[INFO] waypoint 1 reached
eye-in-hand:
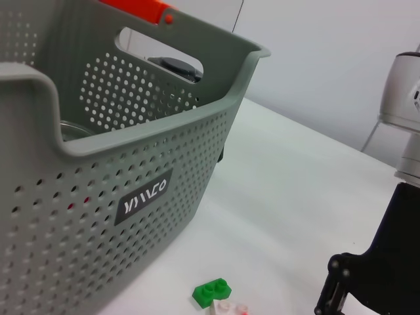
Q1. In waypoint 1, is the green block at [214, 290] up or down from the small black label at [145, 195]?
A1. down

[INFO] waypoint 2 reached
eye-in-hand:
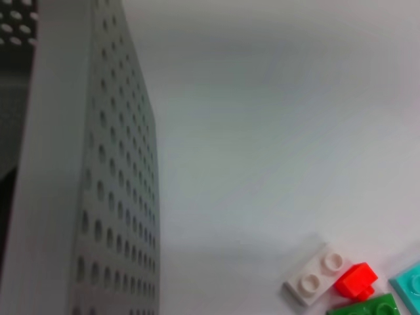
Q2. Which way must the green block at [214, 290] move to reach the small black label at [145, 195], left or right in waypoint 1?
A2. left

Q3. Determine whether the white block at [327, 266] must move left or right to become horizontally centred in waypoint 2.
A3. left

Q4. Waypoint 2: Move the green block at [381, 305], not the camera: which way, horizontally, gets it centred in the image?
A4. left

